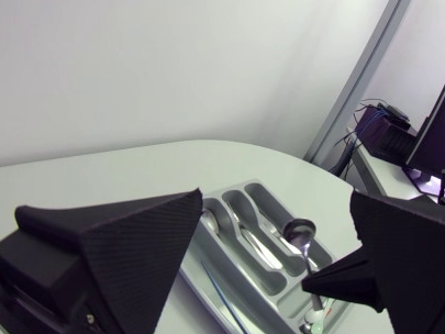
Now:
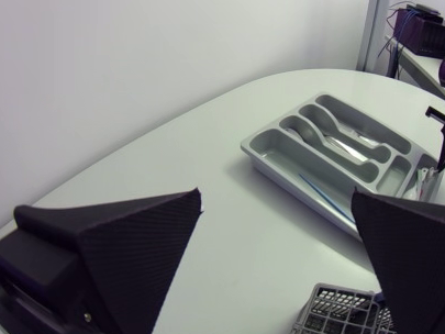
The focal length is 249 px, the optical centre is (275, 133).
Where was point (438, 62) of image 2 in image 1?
[392, 167]
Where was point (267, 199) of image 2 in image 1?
hidden
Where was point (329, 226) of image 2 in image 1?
[215, 326]
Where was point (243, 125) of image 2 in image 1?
[163, 188]
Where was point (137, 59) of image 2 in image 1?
[82, 79]
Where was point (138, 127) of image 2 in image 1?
[63, 147]
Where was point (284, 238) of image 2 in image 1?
[164, 324]
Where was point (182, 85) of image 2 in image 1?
[119, 121]
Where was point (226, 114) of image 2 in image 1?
[151, 169]
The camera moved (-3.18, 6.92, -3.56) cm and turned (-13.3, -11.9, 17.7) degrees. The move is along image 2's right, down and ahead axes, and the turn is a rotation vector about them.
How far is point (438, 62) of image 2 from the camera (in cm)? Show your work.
Same point in image 1: (392, 167)
Lens distortion: too large to triangulate
Depth by eye ≈ 108.5 cm
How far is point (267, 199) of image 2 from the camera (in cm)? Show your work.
Same point in image 1: hidden, so can't triangulate
Depth by eye ≈ 43.4 cm
